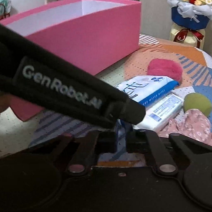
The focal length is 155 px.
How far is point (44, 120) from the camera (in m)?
0.193
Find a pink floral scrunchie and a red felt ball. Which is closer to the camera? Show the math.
Pink floral scrunchie: at (191, 125), depth ≈ 16.5 cm
Red felt ball: at (164, 68), depth ≈ 24.1 cm
Comparison: 16.5 < 24.1
Closer: pink floral scrunchie
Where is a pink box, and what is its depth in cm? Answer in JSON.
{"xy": [82, 39], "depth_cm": 20.9}
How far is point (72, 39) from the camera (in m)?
0.194
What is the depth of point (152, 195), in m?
0.042
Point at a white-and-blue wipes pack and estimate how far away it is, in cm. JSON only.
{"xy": [148, 87], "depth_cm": 20.4}
